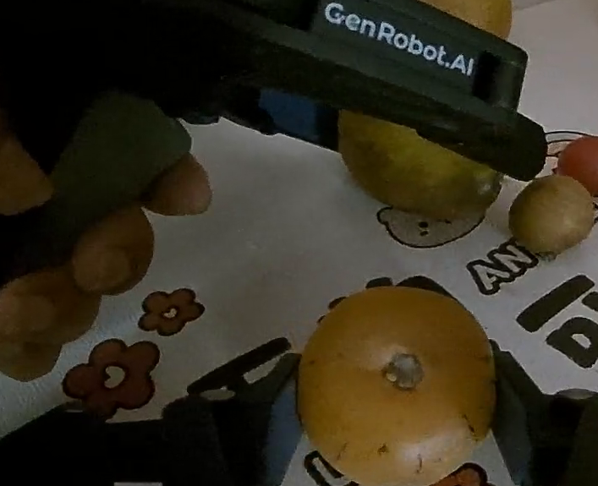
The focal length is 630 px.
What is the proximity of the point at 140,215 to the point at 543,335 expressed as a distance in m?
0.119

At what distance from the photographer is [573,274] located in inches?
7.62

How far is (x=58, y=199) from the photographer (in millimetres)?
139

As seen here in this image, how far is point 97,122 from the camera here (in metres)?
0.141

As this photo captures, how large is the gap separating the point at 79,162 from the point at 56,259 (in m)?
0.023

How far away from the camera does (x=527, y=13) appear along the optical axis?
37.0cm

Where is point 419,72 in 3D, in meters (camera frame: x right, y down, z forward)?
(0.024, -0.035, 0.124)

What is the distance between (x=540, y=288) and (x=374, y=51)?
108mm

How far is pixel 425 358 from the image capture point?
0.115m

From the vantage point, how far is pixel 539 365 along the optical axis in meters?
0.169

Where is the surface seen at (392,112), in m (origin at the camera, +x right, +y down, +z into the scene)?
(0.020, -0.028, 0.134)

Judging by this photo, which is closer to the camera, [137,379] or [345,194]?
[137,379]

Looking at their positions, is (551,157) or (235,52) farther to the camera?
(551,157)

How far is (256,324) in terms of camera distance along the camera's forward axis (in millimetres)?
196

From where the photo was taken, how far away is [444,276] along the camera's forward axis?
20.2 cm

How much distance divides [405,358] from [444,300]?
1.7 cm

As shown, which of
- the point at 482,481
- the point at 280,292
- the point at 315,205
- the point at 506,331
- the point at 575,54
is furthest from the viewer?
the point at 575,54

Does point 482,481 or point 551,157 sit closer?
point 482,481

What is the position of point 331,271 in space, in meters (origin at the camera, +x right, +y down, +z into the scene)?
(0.011, 0.010, 0.211)

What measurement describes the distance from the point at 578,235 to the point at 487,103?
8.7 cm

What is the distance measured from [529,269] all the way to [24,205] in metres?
0.153

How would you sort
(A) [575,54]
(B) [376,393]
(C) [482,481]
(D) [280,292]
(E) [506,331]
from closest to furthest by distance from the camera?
(B) [376,393] < (C) [482,481] < (E) [506,331] < (D) [280,292] < (A) [575,54]

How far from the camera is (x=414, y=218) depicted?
0.745 ft
